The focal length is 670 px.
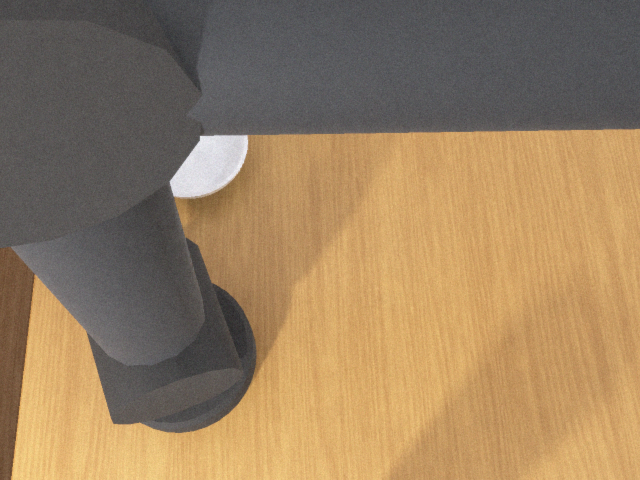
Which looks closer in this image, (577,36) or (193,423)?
(577,36)

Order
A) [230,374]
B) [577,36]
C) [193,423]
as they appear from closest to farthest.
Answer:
[577,36] → [230,374] → [193,423]

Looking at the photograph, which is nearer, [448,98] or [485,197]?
[448,98]

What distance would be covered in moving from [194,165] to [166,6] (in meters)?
0.458

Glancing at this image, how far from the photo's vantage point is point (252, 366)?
519 millimetres

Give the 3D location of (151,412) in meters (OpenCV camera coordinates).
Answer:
(-0.113, 0.115, 0.448)

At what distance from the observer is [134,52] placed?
143 mm

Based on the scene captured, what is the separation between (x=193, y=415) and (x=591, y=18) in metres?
0.406

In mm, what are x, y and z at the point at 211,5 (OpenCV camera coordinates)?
(-25, -53, 153)

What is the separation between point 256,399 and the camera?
530 mm

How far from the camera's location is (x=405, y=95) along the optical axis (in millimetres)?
173

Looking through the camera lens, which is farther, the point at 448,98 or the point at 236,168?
the point at 236,168

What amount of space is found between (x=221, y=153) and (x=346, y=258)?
150 mm

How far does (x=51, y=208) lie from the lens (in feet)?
0.604

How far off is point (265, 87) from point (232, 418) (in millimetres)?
404

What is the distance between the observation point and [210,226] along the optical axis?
58.5 centimetres

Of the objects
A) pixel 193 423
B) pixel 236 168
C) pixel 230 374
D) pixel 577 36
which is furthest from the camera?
pixel 236 168

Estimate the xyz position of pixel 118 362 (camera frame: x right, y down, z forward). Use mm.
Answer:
(-124, 75, 412)

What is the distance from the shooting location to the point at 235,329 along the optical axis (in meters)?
0.515

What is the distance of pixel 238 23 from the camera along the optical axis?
0.509 feet

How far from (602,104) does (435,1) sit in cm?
5.9

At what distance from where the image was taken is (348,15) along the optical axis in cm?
15.8

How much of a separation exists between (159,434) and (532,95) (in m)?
0.431
